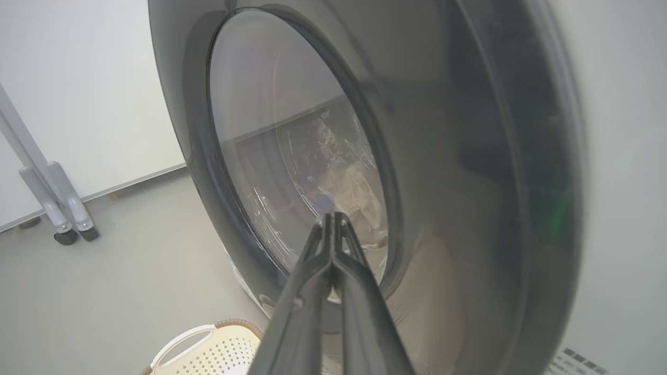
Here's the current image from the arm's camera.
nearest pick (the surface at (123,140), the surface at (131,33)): the surface at (131,33)
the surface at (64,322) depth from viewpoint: 59.6 cm
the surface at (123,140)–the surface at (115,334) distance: 74.4 cm
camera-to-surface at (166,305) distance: 65.4 cm
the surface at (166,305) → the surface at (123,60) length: 84.0 cm
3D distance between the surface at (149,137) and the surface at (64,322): 71.2 cm
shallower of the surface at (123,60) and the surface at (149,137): the surface at (123,60)
